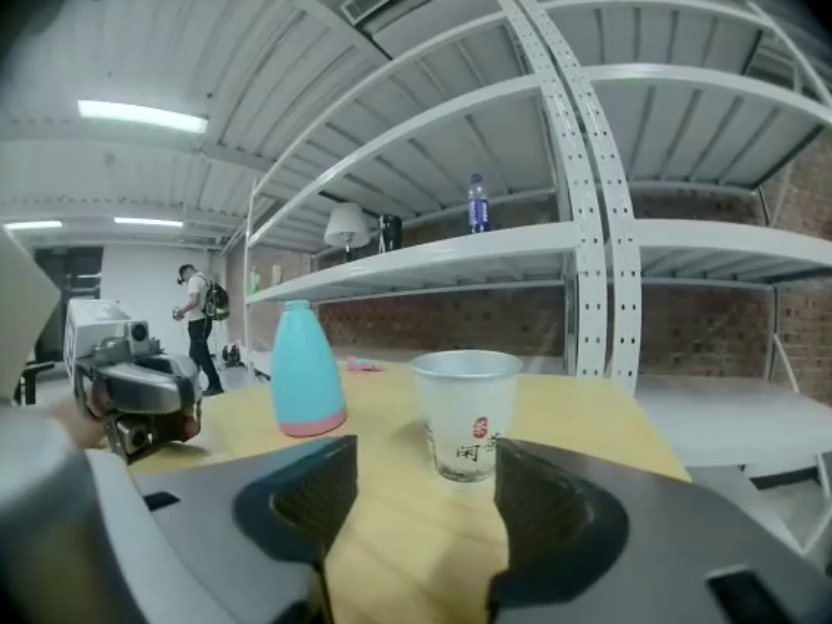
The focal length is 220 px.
Determine the physical width of the cup at (465, 415). [inches] Format: JSON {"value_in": 2}
